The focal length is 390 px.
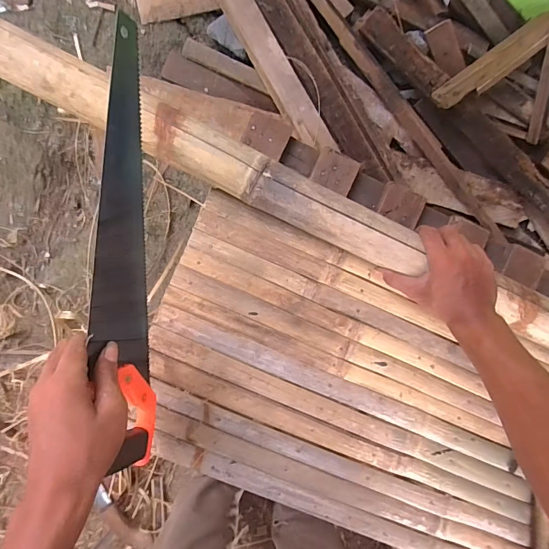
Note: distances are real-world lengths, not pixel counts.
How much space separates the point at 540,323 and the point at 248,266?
388mm

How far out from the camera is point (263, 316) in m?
0.514

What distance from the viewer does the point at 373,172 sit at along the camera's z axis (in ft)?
2.910

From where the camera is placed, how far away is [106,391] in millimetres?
324

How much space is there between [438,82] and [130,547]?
4.195 ft

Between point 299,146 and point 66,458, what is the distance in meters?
0.446

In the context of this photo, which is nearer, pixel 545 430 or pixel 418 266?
pixel 545 430

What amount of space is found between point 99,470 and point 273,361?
0.256 m

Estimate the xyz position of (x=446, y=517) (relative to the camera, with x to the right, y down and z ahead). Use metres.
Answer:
(0.247, 0.349, 0.555)

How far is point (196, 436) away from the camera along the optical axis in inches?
19.82

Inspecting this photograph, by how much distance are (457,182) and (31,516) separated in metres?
0.965

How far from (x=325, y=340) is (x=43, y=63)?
1.535 feet

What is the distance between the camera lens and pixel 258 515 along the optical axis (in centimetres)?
98.1

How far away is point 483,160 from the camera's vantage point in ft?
3.078

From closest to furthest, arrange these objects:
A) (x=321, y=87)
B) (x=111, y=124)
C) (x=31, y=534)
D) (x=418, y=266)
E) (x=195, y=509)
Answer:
(x=31, y=534)
(x=111, y=124)
(x=418, y=266)
(x=195, y=509)
(x=321, y=87)

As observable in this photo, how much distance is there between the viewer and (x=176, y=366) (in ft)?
1.644

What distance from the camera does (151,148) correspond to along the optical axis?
0.454 metres

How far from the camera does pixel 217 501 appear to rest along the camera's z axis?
2.480 ft

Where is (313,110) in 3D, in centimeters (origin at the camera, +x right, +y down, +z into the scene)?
(8.8, -36.8, 85.8)

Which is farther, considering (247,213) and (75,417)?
(247,213)

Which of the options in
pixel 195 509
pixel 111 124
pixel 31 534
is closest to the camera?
pixel 31 534

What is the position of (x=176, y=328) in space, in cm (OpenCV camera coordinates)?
(-12.6, 7.0, 50.2)

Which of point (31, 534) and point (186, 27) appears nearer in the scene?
point (31, 534)
